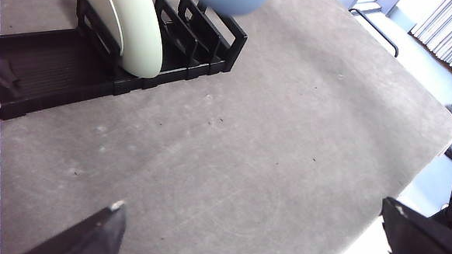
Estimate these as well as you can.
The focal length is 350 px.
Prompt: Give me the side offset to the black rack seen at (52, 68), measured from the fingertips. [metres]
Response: Looks like 0.261 metres left.

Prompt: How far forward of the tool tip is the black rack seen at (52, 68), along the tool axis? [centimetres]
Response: Looks like 34.8 centimetres.

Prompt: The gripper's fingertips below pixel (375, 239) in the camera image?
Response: No.

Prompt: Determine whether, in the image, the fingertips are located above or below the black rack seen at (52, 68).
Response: In the image, the fingertips are below the black rack seen at (52, 68).

